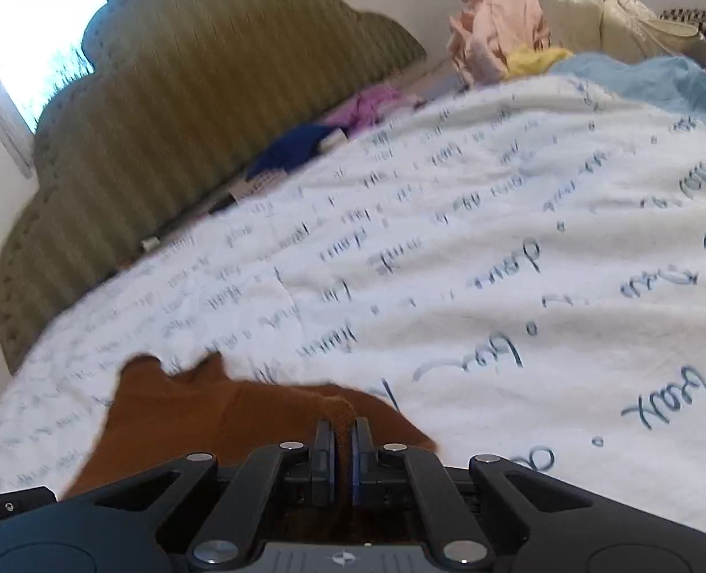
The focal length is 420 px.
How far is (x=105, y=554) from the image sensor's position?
45 mm

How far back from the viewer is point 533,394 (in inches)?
6.57

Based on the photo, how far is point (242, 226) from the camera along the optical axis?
1.671 ft

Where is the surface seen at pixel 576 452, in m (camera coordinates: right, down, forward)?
(0.086, 0.061, 0.137)

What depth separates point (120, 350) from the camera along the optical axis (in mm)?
436

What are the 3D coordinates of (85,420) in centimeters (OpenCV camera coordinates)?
(-26.8, 12.7, 34.7)

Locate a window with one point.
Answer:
(23, 22)

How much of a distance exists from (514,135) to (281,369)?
1.029ft

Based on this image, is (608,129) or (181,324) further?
(181,324)

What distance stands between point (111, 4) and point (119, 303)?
1.120 metres

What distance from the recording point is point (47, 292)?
0.937 metres

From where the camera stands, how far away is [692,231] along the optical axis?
16.8 centimetres

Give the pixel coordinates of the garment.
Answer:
(211, 415)

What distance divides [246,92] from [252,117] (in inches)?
3.75

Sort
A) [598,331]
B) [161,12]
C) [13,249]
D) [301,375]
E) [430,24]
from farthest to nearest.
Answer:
[430,24], [161,12], [13,249], [301,375], [598,331]

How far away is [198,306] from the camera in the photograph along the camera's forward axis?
41.6cm

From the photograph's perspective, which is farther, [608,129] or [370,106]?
[370,106]

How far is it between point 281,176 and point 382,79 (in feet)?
3.497

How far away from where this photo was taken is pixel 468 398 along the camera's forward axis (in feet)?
0.604
